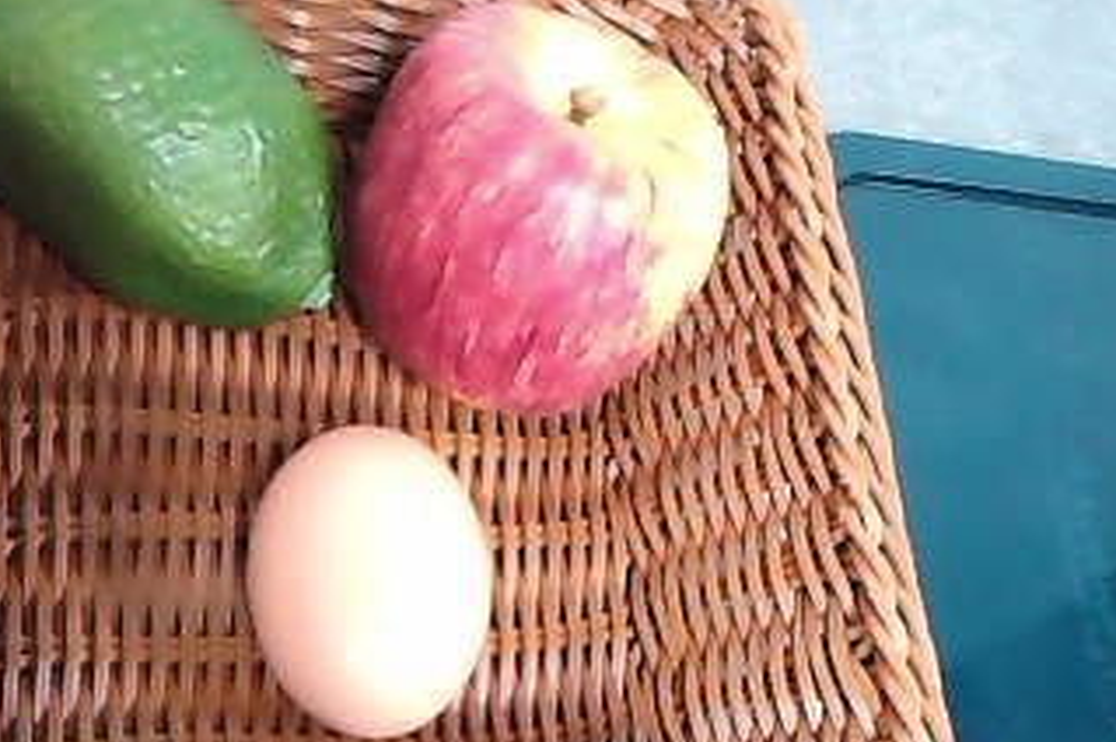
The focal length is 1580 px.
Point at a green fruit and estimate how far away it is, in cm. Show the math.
Pixel: (113, 103)
Edges: (42, 240), (236, 14)
Size in the image = √((236 − 42)² + (240 − 14)²) = 298 px
Real size ≈ 5.5 cm
Depth = focal length × real size / size in the image = 1580 × 5.5 / 298 = 29.2 cm
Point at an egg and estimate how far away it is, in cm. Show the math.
Pixel: (369, 558)
Edges: (369, 428), (369, 736)
Size in the image = 736 − 428 = 308 px
Real size ≈ 5.6 cm
Depth = focal length × real size / size in the image = 1580 × 5.6 / 308 = 28.7 cm
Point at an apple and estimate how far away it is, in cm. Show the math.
Pixel: (540, 197)
Edges: (455, 390), (614, 31)
Size in the image = √((614 − 455)² + (390 − 31)²) = 393 px
Real size ≈ 7.6 cm
Depth = focal length × real size / size in the image = 1580 × 7.6 / 393 = 30.6 cm
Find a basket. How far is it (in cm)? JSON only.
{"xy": [19, 715], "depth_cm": 28.2}
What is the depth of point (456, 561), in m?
0.28
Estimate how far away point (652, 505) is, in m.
0.34
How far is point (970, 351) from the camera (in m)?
0.41
